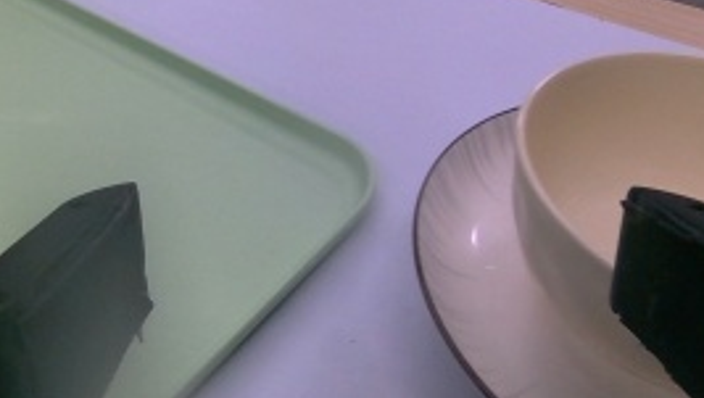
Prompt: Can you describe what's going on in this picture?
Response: A gripper with two dark fingers hovers above a pale, lavender-looking tabletop. On the left lies a light green tray with a rounded corner, and on the right a cream bowl sits on a plate with a dark rim.

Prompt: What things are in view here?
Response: A green tray, a cream bowl, a dark-rimmed plate, a tabletop and two gripper fingers.

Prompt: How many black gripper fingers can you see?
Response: There are two black gripper fingers in view.

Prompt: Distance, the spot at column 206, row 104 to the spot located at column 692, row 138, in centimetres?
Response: 22.0

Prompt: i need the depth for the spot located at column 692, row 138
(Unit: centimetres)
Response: 22.1

